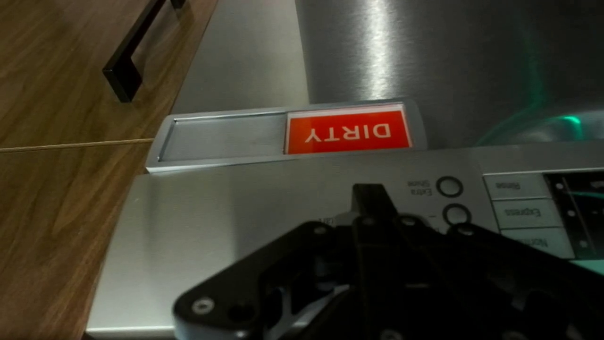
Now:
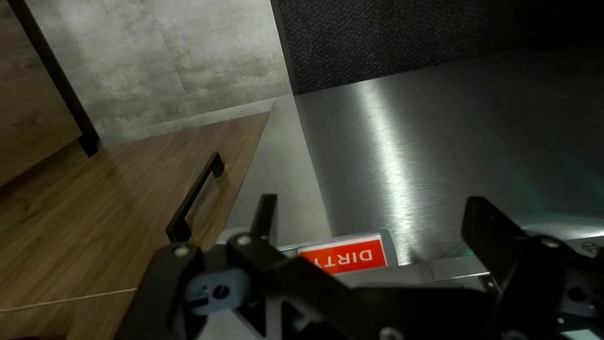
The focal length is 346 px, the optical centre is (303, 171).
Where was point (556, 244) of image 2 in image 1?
on the gripper
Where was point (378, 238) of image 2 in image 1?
[399, 109]
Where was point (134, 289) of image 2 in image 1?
[64, 146]
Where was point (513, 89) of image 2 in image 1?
out of view
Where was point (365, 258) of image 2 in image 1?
[381, 134]
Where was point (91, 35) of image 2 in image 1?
out of view
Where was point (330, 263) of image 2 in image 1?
[333, 137]
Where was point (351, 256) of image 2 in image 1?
[361, 129]
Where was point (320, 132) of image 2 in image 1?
out of view
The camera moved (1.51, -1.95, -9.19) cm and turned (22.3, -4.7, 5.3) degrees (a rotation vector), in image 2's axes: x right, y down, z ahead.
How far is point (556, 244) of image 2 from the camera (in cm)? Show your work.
Same point in image 1: it moves with the camera, so can't triangulate
Depth by eye ≈ 11.3 cm
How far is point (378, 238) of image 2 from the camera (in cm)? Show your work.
Same point in image 1: (399, 109)
Lens distortion: small
With the camera's turn undone = (399, 109) rotated by (-22.3, 4.7, -5.3) degrees = (431, 235)
Disparity in x = 431 − 378 = 53 px
Pixels from centre = 431 − 303 = 128 px
Depth = (focal length × move right − pixels from centre × move ahead) / disparity = (346 × 1.51 − 128 × (-9.19)) / 53 = (522.46 − (-1176.32)) / 53 = 1698.78 / 53 = 32.1 cm
